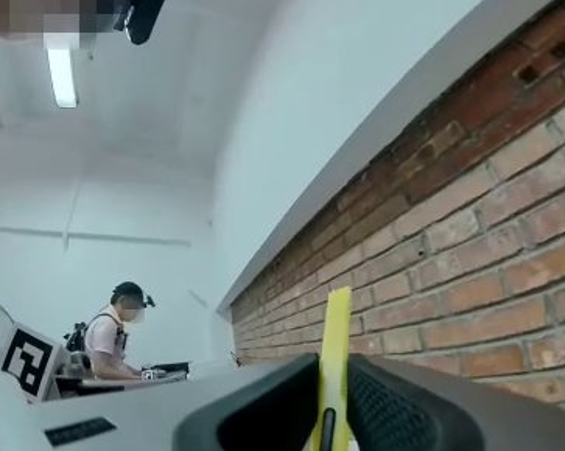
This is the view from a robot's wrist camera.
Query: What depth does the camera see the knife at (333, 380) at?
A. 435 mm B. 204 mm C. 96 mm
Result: C
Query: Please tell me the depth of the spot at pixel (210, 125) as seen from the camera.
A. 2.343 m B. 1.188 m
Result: A
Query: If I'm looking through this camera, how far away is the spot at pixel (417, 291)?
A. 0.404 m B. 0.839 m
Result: A
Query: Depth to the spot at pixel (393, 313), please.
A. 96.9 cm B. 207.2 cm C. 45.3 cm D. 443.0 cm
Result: C
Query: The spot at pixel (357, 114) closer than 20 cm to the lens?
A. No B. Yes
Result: A
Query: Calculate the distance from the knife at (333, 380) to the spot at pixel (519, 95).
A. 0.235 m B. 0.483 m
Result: B
